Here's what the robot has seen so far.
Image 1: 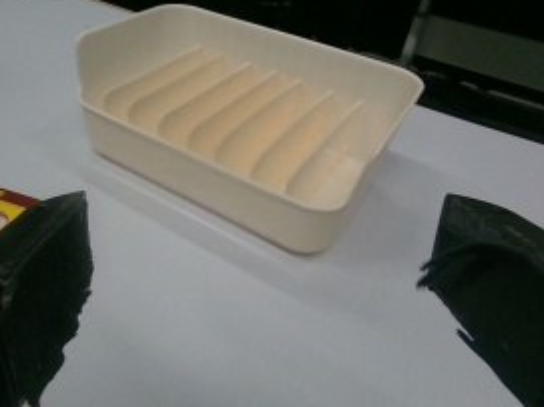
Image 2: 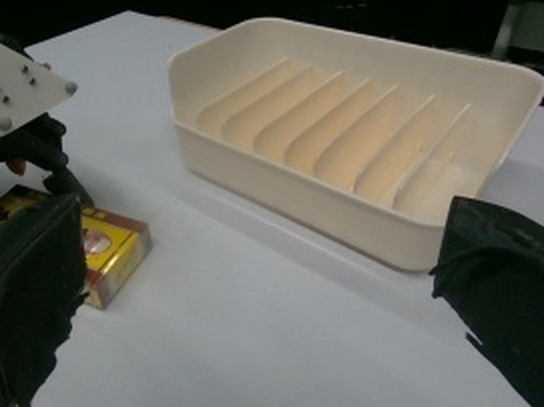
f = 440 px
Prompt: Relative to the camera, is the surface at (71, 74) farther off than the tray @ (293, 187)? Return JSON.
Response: {"result": true}

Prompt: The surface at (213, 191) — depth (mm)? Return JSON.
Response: {"result_mm": 350}

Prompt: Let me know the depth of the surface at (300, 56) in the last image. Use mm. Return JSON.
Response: {"result_mm": 392}

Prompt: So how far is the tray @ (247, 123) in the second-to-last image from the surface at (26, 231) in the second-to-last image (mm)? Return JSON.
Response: {"result_mm": 246}

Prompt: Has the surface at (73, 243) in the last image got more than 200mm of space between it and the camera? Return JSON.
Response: {"result": false}

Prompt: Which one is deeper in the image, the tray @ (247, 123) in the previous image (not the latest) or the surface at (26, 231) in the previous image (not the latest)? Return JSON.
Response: {"result": "tray @ (247, 123) in the previous image (not the latest)"}

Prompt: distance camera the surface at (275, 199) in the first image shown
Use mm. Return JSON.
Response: {"result_mm": 271}

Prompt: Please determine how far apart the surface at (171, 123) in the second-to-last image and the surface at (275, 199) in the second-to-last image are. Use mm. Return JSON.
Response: {"result_mm": 97}

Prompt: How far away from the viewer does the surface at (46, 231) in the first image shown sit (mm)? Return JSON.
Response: {"result_mm": 72}

